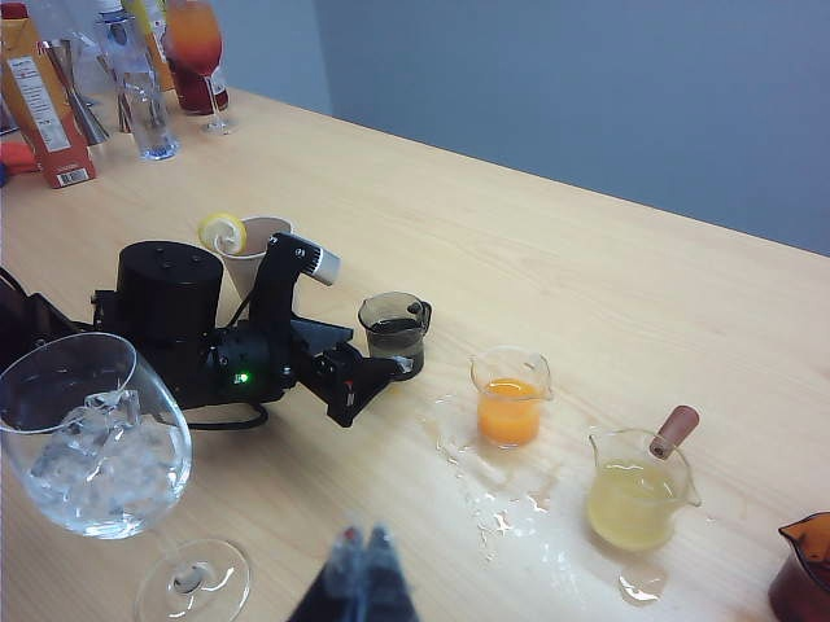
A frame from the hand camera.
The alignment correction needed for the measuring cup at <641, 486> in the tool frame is 15.9 centimetres to the right and 24.5 centimetres down.
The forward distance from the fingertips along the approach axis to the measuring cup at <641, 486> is 23.3 centimetres.
